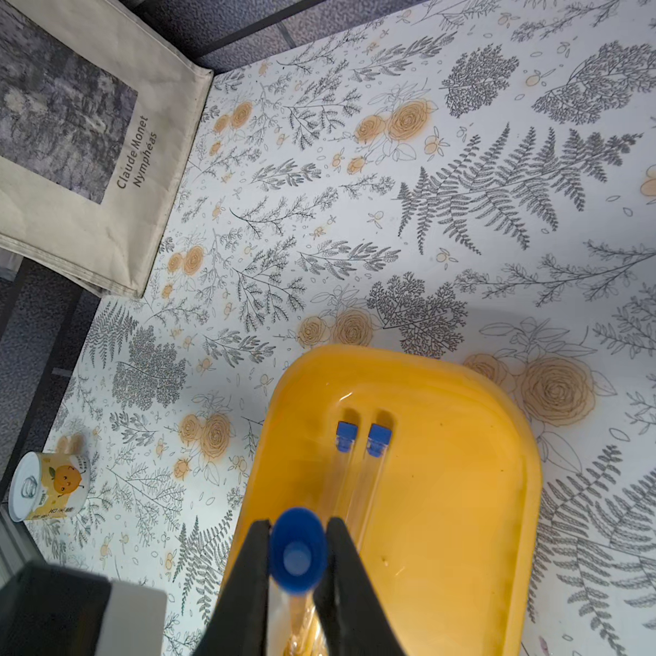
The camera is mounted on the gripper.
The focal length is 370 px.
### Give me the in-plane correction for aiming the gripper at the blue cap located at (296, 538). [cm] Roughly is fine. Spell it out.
Zero centimetres to the right, one centimetre up.

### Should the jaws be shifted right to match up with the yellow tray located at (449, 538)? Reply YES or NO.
YES.

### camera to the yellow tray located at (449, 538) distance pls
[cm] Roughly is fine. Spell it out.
Twenty-three centimetres.

